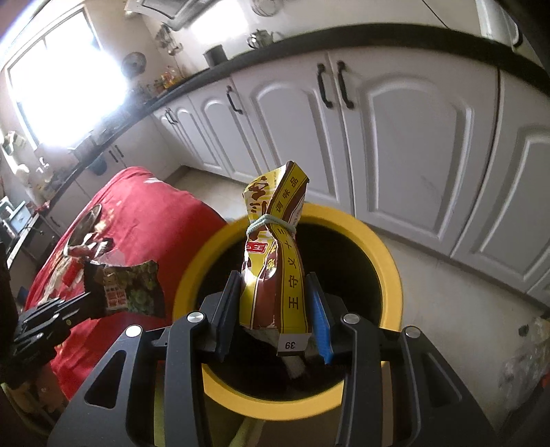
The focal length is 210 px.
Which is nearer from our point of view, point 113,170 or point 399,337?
point 399,337

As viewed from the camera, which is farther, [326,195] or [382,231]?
[326,195]

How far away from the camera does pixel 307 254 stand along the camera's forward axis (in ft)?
1.119

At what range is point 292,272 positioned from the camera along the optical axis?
4.36 inches

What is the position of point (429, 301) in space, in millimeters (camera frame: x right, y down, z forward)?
(511, 248, 521)

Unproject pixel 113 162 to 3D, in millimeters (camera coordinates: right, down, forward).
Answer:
(-1288, -509, 1285)

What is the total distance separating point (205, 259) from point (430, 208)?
1.921 feet

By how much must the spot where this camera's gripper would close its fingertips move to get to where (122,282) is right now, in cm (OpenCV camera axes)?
(-13.1, 1.2, 1.4)

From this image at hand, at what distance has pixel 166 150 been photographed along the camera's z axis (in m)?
1.603

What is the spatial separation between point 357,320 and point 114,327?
0.941 feet

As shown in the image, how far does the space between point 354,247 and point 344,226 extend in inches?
1.16

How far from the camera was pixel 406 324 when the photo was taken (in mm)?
511

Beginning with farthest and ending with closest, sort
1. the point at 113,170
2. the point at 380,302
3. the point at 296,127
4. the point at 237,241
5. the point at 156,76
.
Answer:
the point at 156,76
the point at 113,170
the point at 296,127
the point at 237,241
the point at 380,302

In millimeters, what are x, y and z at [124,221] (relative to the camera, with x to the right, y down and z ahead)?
(-300, -8, 346)

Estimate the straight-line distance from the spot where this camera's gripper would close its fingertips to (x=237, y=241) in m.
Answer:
0.192

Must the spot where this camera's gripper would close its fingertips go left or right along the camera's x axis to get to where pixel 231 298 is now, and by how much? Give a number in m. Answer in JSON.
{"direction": "left", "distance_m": 0.021}

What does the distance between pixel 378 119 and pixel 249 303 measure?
1.661 feet

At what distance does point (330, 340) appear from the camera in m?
0.068

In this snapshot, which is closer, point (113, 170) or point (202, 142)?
point (202, 142)

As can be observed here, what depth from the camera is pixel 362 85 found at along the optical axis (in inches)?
14.70

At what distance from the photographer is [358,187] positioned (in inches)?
25.30

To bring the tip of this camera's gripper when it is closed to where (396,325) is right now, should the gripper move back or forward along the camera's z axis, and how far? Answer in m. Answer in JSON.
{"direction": "forward", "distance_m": 0.026}

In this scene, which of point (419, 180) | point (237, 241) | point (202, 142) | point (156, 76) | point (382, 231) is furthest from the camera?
point (156, 76)

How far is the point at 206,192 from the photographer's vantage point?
4.669ft

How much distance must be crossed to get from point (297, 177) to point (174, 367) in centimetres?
14.6

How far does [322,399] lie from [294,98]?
663 mm

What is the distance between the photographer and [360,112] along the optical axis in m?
0.435
